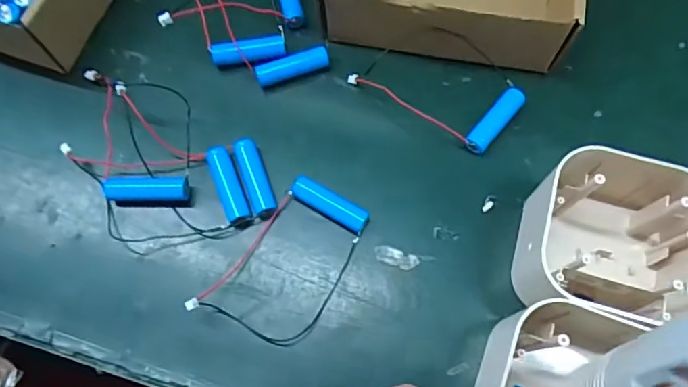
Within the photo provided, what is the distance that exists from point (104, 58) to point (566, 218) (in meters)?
0.327

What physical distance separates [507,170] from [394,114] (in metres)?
0.083

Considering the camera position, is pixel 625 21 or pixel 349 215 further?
pixel 625 21

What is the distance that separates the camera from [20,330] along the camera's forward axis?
311 millimetres

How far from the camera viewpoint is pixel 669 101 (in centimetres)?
36.3

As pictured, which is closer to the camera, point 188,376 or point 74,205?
point 188,376

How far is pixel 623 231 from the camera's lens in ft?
1.089

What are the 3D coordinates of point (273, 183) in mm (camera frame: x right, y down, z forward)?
(-46, -6, 344)

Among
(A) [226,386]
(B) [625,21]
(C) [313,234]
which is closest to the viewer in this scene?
(A) [226,386]

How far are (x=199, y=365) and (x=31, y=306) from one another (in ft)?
0.359

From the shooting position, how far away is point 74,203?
0.340m

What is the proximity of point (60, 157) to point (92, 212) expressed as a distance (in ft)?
0.141

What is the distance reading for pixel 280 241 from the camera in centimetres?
33.5

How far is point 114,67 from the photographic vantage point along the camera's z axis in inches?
14.36

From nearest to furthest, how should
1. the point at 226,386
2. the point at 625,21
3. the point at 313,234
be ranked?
the point at 226,386 → the point at 313,234 → the point at 625,21

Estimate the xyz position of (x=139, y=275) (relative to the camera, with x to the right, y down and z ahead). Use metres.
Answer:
(-0.126, 0.051, 0.327)

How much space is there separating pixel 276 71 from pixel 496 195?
0.548 feet

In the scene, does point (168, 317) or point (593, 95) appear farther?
point (593, 95)

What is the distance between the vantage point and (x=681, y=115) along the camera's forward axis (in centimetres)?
36.0

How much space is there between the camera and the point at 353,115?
36.1cm

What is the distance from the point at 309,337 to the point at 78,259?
0.151 m

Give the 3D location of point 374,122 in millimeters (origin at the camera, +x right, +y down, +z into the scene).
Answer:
(21, -47, 357)

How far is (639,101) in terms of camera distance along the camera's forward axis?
364 millimetres
